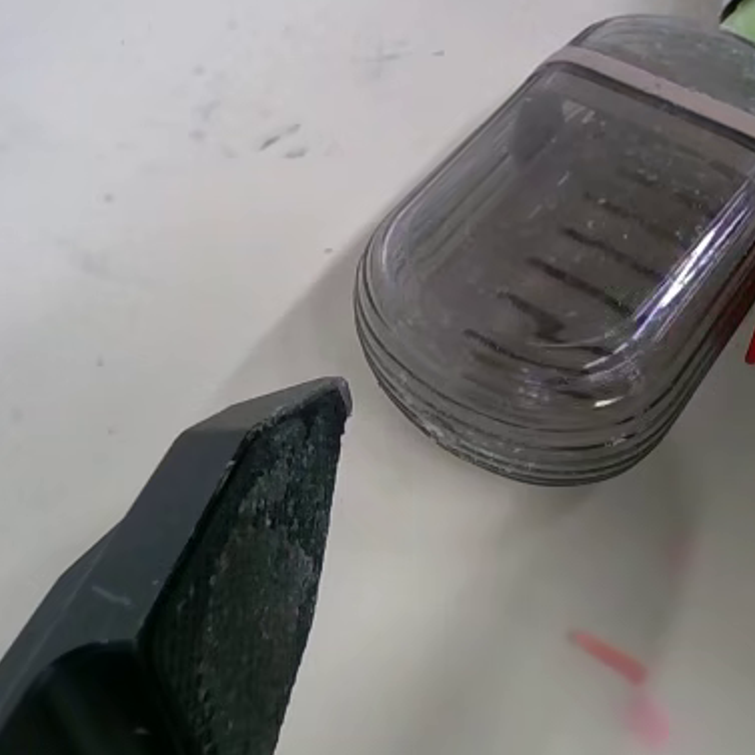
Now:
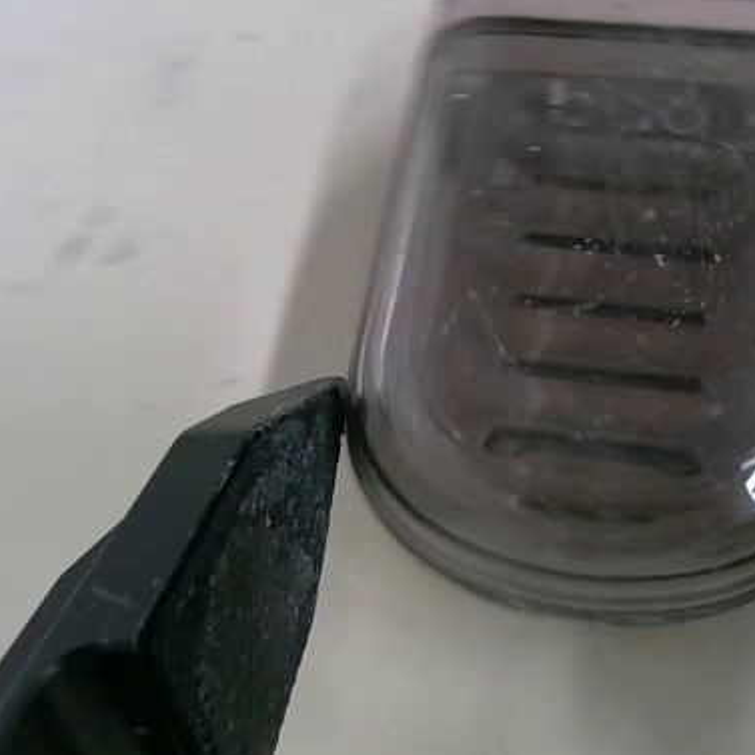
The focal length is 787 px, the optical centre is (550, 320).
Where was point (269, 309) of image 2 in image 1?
[376, 219]
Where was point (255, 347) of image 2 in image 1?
[356, 239]
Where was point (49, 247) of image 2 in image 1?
[254, 136]
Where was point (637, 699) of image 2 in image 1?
[501, 539]
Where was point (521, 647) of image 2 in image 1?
[438, 473]
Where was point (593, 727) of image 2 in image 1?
[462, 544]
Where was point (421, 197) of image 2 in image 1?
[494, 151]
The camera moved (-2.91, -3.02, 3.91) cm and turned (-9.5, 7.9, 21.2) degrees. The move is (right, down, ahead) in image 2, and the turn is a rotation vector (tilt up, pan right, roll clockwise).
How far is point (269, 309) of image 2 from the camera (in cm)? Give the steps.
In image 1: (376, 219)
Lens distortion: small
Corrected for the turn = (376, 219) rotated by (9.5, -7.9, -21.2) degrees = (201, 175)
Disparity in y = 175 - 309 = -134 px
Pixels from centre = 175 - 320 = -145 px
Depth = (focal length * move down - pixels from centre * move ahead) / disparity = (787 * (-3.02) - (-145) * 3.91) / (-134) = (-2376.74 - (-566.95)) / (-134) = -1809.79 / (-134) = 13.5 cm
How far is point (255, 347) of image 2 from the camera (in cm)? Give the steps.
In image 1: (356, 239)
Lens distortion: small
Corrected for the turn = (356, 239) rotated by (9.5, -7.9, -21.2) degrees = (189, 203)
Disparity in y = 203 - 347 = -144 px
Pixels from centre = 203 - 320 = -117 px
Depth = (focal length * move down - pixels from centre * move ahead) / disparity = (787 * (-3.02) - (-117) * 3.91) / (-144) = (-2376.74 - (-457.47)) / (-144) = -1919.27 / (-144) = 13.3 cm
